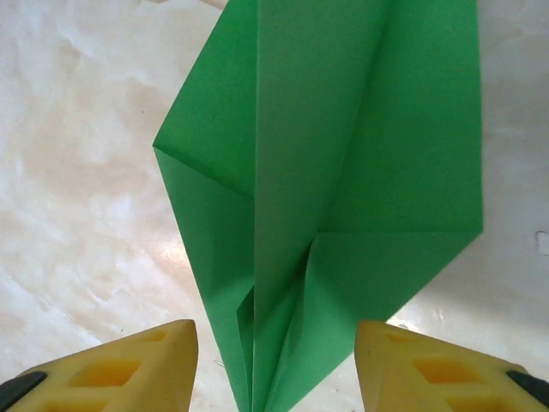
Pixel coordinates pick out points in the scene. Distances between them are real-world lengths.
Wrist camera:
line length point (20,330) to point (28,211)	0.07 m
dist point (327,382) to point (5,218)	0.17 m
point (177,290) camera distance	0.15 m
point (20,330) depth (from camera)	0.17 m
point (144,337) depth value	0.08 m
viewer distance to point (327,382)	0.14 m
